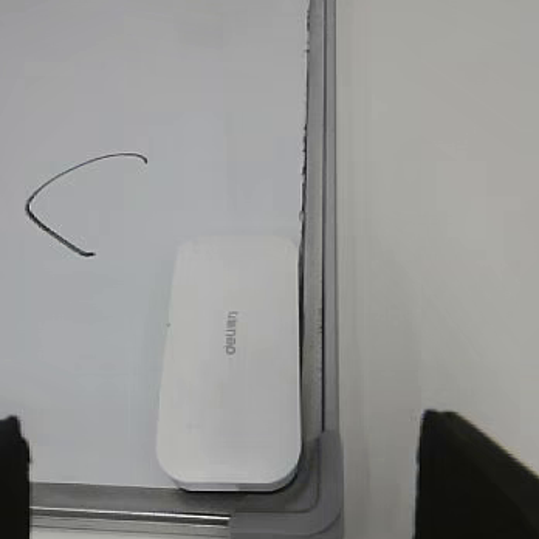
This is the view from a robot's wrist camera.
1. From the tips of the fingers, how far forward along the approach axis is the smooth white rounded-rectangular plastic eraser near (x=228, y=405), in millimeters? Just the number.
180
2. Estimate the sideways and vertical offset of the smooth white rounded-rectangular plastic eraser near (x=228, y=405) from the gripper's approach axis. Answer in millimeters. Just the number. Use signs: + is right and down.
[7, 100]
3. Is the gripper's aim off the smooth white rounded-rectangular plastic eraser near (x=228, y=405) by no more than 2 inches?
no
